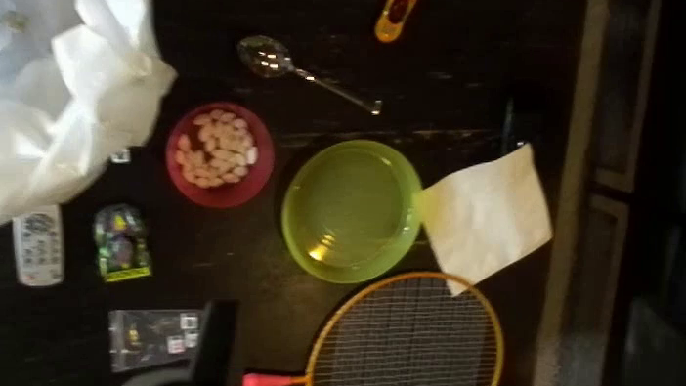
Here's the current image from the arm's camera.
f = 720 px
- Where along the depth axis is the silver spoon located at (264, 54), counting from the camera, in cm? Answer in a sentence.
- The silver spoon located at (264, 54) appears at a camera distance of 82.4 centimetres.
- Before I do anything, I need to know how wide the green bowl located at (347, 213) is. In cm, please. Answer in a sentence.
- The physical width of the green bowl located at (347, 213) comes out to 18.3 centimetres.
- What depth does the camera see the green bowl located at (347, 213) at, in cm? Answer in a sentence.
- From the viewpoint of this photo, the green bowl located at (347, 213) is 92.9 centimetres away.
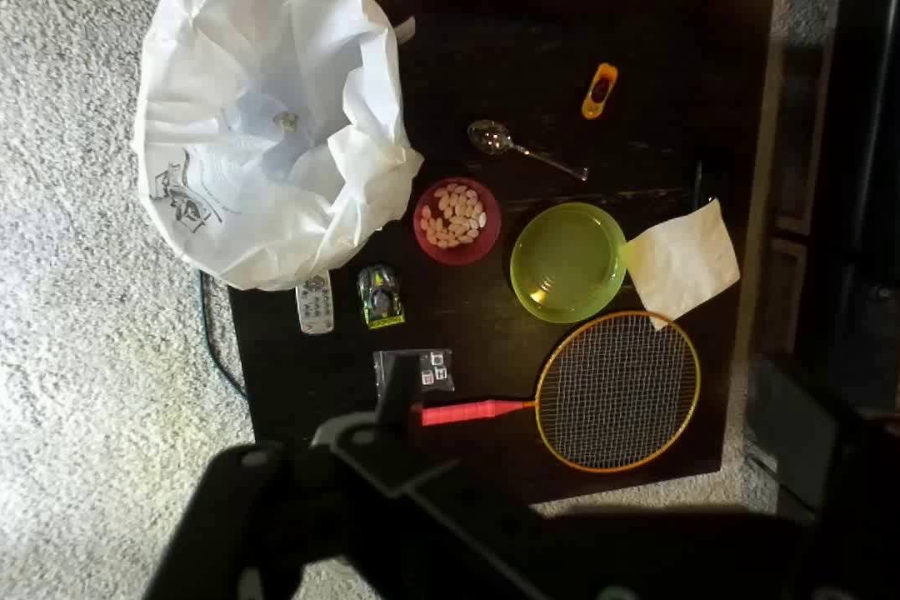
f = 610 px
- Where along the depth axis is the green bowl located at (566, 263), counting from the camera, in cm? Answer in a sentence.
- The green bowl located at (566, 263) appears at a camera distance of 94.5 centimetres.
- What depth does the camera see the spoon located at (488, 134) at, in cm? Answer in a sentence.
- From the viewpoint of this photo, the spoon located at (488, 134) is 84.0 centimetres away.
